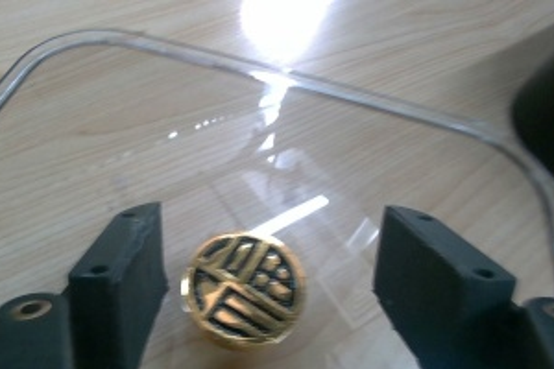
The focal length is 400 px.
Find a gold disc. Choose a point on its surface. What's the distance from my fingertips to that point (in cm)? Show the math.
Where the fingertips would meet: pixel (268, 248), depth ≈ 11.4 cm
Gold disc: pixel (244, 279), depth ≈ 10.8 cm
Ahead = object depth − fingertip depth = 10.8 − 11.4 = -0.6 cm
Right of the fingertips ≈ -0.7 cm
Down from the fingertips ≈ 0.8 cm
Straight-line distance = √(ahead² + right² + down²) = √((-0.6)² + (-0.7)² + 0.8²) = 1.2 cm
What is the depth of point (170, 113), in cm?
18.1
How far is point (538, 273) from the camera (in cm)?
15.8
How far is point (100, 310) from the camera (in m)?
0.070
